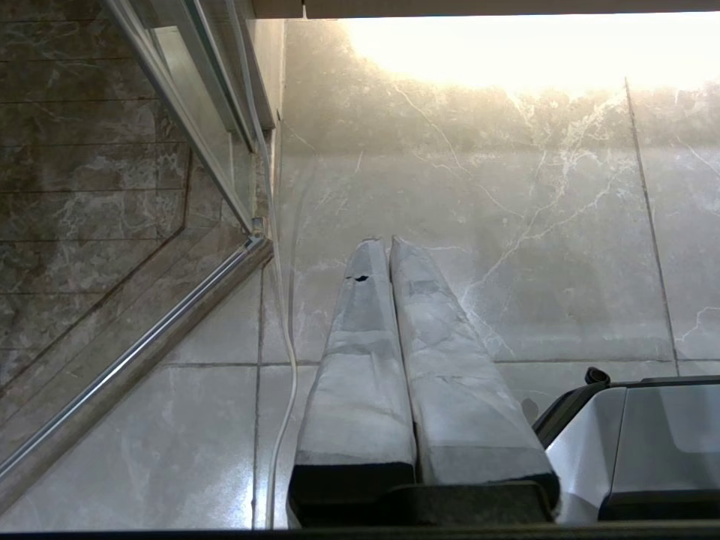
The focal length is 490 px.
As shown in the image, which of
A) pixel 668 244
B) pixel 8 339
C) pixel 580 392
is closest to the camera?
pixel 580 392

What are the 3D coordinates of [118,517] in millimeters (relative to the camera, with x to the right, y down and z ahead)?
(-303, 311, 589)

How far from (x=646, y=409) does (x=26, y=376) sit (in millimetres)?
716

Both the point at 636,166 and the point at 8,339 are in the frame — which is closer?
the point at 8,339

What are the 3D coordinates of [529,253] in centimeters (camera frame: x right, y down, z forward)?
(24.1, -2.4, 70.9)

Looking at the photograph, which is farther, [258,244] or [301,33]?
[301,33]

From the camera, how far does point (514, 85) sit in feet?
2.582

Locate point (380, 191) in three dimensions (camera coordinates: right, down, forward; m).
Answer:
(0.028, -0.117, 0.734)

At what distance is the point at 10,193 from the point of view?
2.272ft

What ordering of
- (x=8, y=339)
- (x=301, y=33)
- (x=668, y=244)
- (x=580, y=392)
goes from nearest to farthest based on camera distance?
1. (x=580, y=392)
2. (x=8, y=339)
3. (x=668, y=244)
4. (x=301, y=33)

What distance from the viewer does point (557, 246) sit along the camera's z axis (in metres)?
0.713

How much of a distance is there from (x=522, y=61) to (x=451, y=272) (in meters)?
0.379

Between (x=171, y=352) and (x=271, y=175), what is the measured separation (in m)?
0.288

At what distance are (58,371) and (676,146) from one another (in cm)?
94.6

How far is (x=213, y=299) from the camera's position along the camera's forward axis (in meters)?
0.654

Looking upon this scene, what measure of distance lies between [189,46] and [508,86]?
20.76 inches

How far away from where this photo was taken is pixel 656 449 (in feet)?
1.354

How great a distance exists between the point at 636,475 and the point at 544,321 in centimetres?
29.2

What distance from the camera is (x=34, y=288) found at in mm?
651

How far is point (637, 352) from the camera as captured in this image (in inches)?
26.43

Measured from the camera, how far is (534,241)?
28.11 inches

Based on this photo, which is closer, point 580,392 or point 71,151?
point 580,392

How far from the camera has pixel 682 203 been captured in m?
0.734
